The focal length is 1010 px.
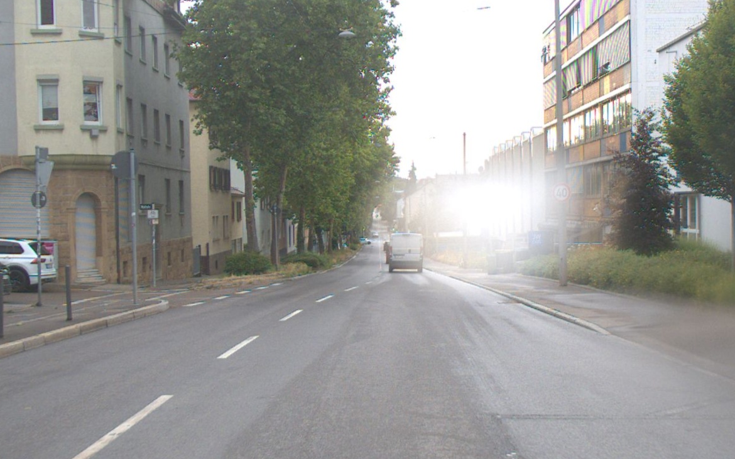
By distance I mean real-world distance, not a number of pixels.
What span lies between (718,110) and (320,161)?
39.0m

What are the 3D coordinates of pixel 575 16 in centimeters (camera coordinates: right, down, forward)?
(1343, -1316, 6515)

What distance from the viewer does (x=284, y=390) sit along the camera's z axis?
32.9 feet

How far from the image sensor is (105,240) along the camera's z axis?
38193 millimetres

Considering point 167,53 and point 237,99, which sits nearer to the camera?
point 237,99

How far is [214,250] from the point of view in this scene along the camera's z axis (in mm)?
62461

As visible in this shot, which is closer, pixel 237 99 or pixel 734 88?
pixel 734 88

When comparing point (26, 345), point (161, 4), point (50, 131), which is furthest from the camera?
point (161, 4)

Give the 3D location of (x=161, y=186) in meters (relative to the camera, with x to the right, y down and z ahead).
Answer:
(-9.52, -1.87, 47.34)

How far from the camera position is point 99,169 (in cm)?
3779

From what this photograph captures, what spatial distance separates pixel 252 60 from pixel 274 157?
16378mm

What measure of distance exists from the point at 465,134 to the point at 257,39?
100ft

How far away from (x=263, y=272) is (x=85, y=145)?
8.44 metres

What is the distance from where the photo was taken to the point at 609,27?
56173 mm

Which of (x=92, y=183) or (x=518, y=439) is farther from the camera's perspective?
(x=92, y=183)

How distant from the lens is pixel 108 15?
37554 millimetres

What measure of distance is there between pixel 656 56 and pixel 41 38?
3015 centimetres

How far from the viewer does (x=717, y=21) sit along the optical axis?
22238 millimetres

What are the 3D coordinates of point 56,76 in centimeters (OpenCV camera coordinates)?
(-1105, -520, 3659)

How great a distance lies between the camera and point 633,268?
81.8ft

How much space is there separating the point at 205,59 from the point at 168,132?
1275cm

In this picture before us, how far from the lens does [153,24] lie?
46754 mm

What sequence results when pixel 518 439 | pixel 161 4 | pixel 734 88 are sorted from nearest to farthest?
pixel 518 439 < pixel 734 88 < pixel 161 4
